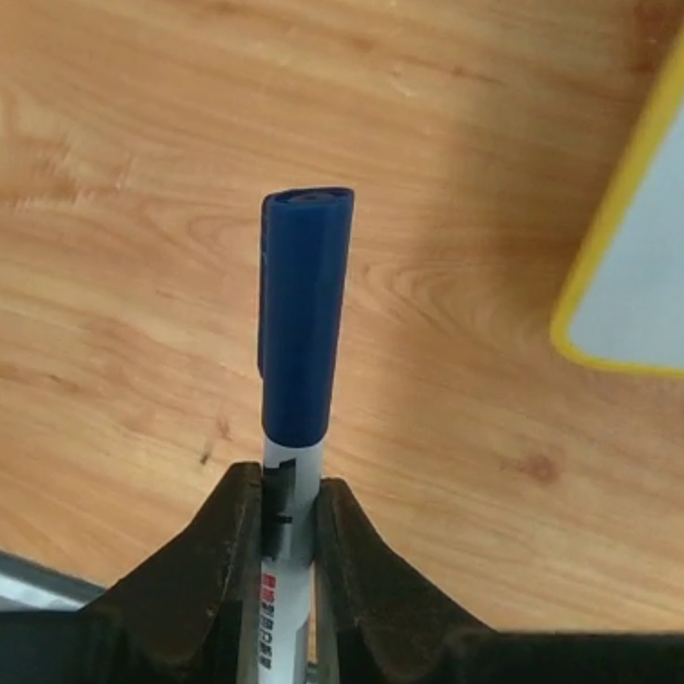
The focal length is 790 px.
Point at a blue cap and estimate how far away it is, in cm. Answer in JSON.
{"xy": [309, 214], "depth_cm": 10.3}
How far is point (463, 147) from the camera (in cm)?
29.8
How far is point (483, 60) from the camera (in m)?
0.291
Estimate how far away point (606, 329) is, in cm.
25.8
